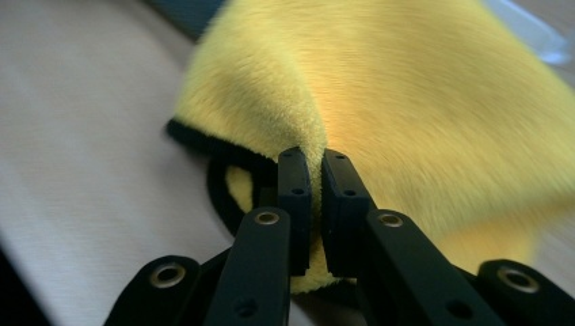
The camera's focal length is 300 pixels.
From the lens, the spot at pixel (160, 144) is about 14.1 cm away.
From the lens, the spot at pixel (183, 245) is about 11.8 cm away.
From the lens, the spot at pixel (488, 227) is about 12.2 cm away.
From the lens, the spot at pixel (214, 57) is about 12.3 cm away.
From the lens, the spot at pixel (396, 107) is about 13.5 cm away.
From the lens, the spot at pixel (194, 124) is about 11.9 cm away.
